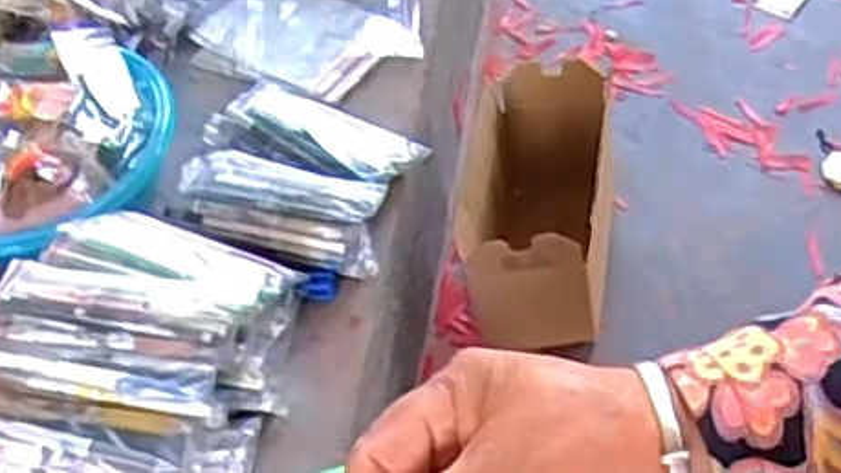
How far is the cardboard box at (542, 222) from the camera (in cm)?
96.9
